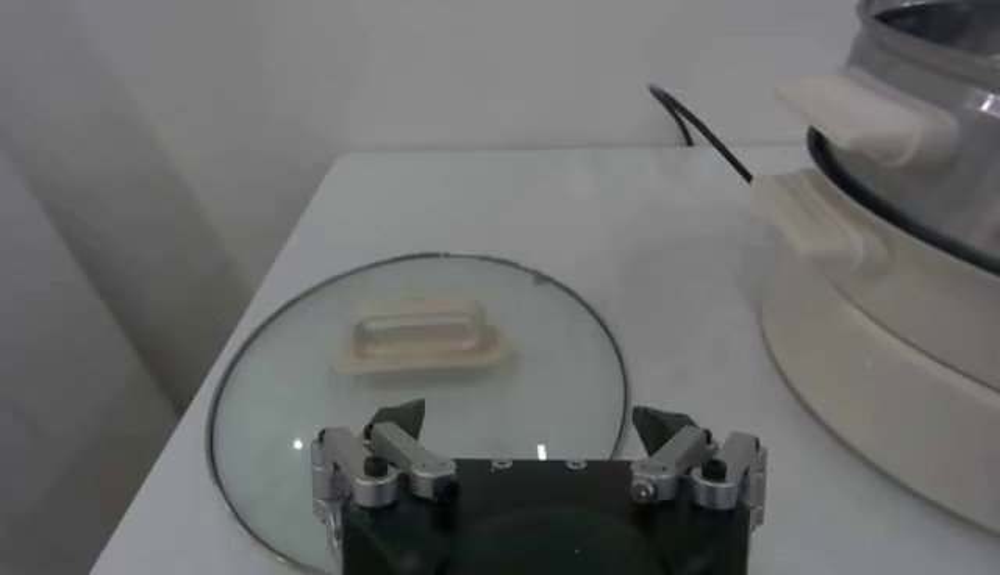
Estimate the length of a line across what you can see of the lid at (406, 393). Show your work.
Real size ≈ 27.9 cm
Edges: (213, 474), (597, 315)
Size in the image = √((597 - 213)² + (474 - 315)²) = 416 px
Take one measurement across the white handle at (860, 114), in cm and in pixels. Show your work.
Real size ≈ 7.7 cm
Edges: (793, 82), (947, 155)
Size in the image = √((947 - 793)² + (155 - 82)²) = 170 px
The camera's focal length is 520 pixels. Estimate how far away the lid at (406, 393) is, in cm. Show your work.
Depth = focal length × real size / size in the image = 520 × 27.9 / 416 = 34.9 cm
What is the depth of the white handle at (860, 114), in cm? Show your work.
Depth = focal length × real size / size in the image = 520 × 7.7 / 170 = 23.6 cm
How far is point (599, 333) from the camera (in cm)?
38.9
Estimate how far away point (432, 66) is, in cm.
58.4
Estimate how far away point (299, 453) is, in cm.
30.9
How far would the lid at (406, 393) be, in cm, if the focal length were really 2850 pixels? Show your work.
Depth = focal length × real size / size in the image = 2850 × 27.9 / 416 = 191.1 cm
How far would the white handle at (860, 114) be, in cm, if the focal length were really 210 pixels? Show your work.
Depth = focal length × real size / size in the image = 210 × 7.7 / 170 = 9.5 cm
